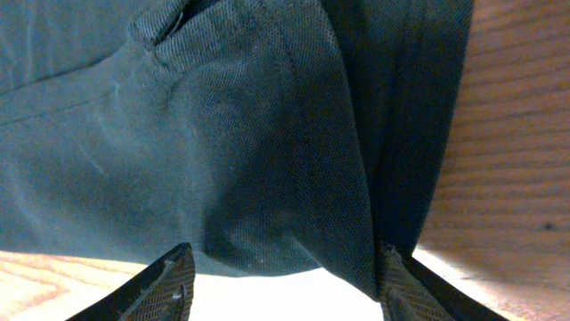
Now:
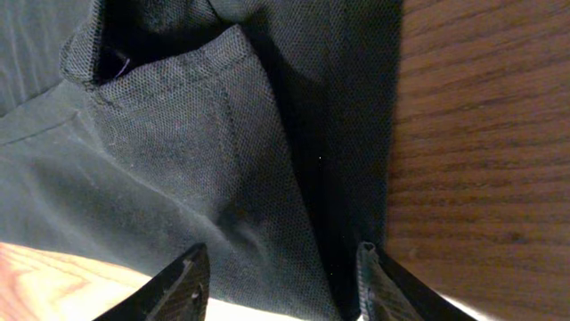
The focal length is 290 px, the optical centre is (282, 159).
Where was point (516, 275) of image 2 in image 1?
[546, 259]
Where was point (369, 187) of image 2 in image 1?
[419, 182]
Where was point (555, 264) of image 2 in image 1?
out of view
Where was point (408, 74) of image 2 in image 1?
[464, 86]
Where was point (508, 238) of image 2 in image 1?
[541, 227]
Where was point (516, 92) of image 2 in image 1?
[554, 105]
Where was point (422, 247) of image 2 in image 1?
[464, 237]
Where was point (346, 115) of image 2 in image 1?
[404, 117]
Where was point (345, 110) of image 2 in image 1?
[404, 112]
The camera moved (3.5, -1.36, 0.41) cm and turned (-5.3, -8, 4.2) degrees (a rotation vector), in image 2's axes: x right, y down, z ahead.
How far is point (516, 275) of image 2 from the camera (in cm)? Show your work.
Same point in image 1: (546, 259)
Lens distortion: small
With the camera's turn undone = (546, 259) rotated by (5.3, 8, -4.2) degrees = (629, 219)
Shift in x = 629 − 516 = 113 px
Pixels from centre = 629 − 282 = 347 px
Depth = (focal length × move right − pixels from centre × move ahead) / shift = (290 × 3.5 − 347 × 0.41) / 113 = (1015 − 142.27) / 113 = 872.73 / 113 = 7.7 cm
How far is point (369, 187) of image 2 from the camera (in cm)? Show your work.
Same point in image 1: (419, 182)
Lens distortion: small
With the camera's turn undone = (419, 182) rotated by (5.3, 8, -4.2) degrees = (473, 143)
Shift in x = 473 − 369 = 104 px
Pixels from centre = 473 − 282 = 191 px
Depth = (focal length × move right − pixels from centre × move ahead) / shift = (290 × 3.5 − 191 × 0.41) / 104 = (1015 − 78.31) / 104 = 936.69 / 104 = 9.0 cm
